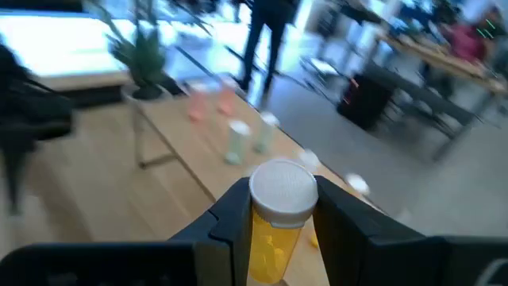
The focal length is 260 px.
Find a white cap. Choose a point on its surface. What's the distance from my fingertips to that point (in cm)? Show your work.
Where the fingertips would meet: at (284, 187), depth ≈ 10.9 cm
White cap: at (282, 185), depth ≈ 9.7 cm
Ahead = object depth − fingertip depth = 9.7 − 10.9 = -1.2 cm
Right of the fingertips ≈ -0.2 cm
Down from the fingertips ≈ -0.3 cm
Straight-line distance = √(ahead² + right² + down²) = √((-1.2)² + (-0.2)² + (-0.3)²) = 1.3 cm
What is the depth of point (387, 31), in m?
2.82
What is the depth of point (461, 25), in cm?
263.9
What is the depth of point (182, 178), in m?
0.53
